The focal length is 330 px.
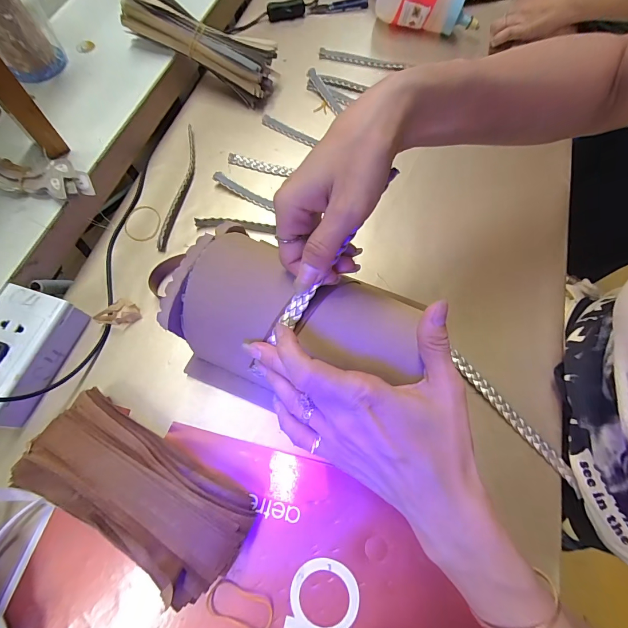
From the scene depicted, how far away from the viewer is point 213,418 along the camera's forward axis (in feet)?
1.039

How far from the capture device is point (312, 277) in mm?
218

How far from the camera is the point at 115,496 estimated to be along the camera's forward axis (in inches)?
9.95

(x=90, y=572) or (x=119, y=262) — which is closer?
(x=90, y=572)

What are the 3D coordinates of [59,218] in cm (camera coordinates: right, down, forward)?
(-27.9, -10.5, 36.1)

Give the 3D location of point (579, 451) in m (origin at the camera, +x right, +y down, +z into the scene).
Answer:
(0.234, 0.121, 0.290)

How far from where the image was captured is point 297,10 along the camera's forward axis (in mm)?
526

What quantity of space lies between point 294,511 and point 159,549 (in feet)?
0.352

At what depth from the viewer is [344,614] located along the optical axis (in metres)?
0.262

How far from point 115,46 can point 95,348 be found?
17.49 inches

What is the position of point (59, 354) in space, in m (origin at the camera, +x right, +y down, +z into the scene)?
(-0.252, 0.040, 0.326)

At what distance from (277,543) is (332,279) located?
0.228m

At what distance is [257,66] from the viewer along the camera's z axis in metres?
0.431

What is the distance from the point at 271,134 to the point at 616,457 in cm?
50.0

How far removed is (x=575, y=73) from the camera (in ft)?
0.759

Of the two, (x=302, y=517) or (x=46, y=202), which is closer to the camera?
(x=302, y=517)

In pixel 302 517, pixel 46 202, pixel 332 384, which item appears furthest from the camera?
pixel 46 202

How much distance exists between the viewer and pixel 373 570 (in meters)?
0.272

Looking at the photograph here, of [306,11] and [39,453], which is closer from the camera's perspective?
[39,453]

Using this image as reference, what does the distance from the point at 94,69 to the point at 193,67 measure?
0.138m

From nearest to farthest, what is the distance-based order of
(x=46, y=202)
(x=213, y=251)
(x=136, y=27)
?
(x=213, y=251)
(x=46, y=202)
(x=136, y=27)

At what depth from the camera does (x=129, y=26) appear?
1.406 feet

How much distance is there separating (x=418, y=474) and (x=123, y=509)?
22.0cm
